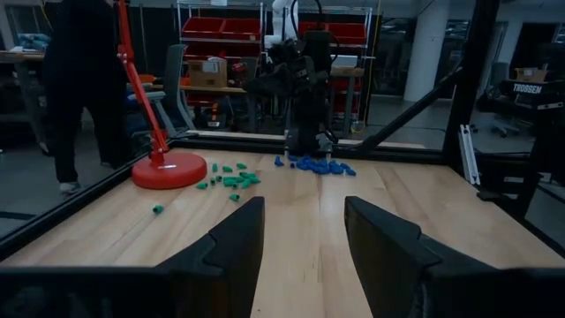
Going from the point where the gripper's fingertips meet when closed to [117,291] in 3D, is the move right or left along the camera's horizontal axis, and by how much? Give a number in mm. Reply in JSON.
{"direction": "left", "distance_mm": 30}

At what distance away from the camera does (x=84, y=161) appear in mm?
2910

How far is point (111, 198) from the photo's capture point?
1.652ft

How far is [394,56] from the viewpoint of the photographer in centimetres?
478.0

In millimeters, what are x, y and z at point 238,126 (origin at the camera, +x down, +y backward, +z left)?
(-362, -2977, 474)

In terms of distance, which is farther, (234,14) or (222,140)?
(234,14)

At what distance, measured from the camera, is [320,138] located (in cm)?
76.7

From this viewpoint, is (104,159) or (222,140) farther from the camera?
(104,159)

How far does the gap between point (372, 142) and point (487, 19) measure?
35.7 cm

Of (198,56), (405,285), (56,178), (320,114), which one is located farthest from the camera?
(198,56)

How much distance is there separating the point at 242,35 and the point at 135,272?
443.0 centimetres

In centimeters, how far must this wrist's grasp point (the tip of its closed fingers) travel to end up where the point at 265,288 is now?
25.0

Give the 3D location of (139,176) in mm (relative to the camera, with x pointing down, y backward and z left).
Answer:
(28, -551, 281)

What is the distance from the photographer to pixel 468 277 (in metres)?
0.048

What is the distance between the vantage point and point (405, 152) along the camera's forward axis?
30.40 inches

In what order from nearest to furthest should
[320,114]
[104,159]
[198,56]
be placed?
1. [320,114]
2. [104,159]
3. [198,56]

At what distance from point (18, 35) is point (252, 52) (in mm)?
2811

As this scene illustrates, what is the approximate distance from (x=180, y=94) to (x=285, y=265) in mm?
2260

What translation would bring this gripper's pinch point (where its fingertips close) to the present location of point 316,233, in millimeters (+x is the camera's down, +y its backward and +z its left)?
(88, -317, -38)

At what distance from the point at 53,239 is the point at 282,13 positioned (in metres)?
2.495

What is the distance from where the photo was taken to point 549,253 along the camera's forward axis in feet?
1.315

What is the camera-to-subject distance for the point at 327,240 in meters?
0.411

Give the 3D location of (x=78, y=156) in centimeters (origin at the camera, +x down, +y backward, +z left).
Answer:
(-5.1, -300.4, 218.9)

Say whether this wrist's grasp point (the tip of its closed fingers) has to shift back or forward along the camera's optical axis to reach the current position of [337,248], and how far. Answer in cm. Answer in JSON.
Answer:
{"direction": "forward", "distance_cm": 28.7}

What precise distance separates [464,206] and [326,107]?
1.201 ft

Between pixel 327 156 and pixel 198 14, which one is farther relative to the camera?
pixel 198 14

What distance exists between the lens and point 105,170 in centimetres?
269.6
